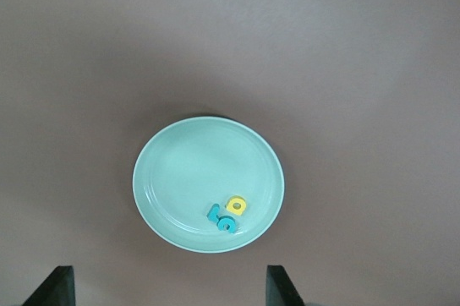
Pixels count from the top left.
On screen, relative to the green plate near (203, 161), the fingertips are lower.
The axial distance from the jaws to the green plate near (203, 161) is 28 cm.
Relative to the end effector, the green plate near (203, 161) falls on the right.
